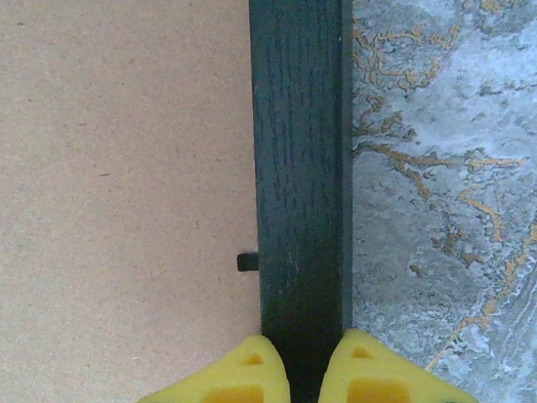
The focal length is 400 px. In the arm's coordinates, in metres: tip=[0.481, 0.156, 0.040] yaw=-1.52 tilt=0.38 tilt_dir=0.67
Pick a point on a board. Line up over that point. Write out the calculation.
Board: at (101, 167)
Where the gripper would land: (318, 321)
Gap right in the image ≈ -0.066 m
Gap up in the image ≈ 0.044 m
Image right, in the arm's axes = (cos(yaw), sin(yaw)) = (cos(-1.52), sin(-1.52)) = (0.051, -0.999)
Image up, in the arm's axes = (-sin(yaw), cos(yaw)) = (0.999, 0.051)
Move = gap right × image right + gap up × image up = -0.066 × (0.051, -0.999) + 0.044 × (0.999, 0.051) = (0.041, 0.068) m
Target = tip + move = (0.481, 0.156) + (0.041, 0.068) = (0.522, 0.224) m
Distance to move = √(0.041² + 0.068²) = 0.079 m
Lined up already (within 0.02 m)? 0.079 ≥ 0.02, so no
